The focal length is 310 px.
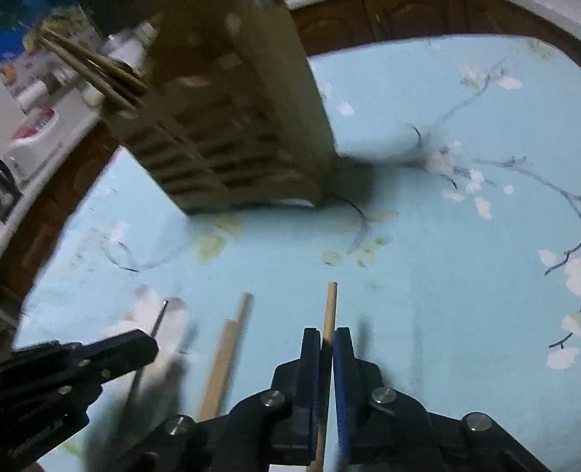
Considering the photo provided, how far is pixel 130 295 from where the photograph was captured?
0.801ft

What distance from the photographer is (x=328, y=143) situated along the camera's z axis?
0.742ft

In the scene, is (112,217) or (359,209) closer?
(359,209)

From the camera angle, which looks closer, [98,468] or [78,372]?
[78,372]

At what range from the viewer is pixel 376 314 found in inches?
5.90

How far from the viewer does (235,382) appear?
0.514ft

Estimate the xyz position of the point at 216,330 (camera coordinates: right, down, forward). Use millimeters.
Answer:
(-47, 59, 184)

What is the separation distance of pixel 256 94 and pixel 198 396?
174 mm

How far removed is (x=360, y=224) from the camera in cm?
19.1

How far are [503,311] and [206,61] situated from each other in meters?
0.239

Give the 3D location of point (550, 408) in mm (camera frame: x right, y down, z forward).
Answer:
(112, 74, 82)

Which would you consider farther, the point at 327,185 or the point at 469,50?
the point at 469,50

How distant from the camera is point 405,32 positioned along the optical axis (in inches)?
35.13

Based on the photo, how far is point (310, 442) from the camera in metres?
0.063

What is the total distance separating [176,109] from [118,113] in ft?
0.228

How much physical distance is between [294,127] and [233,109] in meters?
0.038

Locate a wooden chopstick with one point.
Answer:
[327,309]

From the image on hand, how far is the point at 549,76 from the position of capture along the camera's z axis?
0.216 m
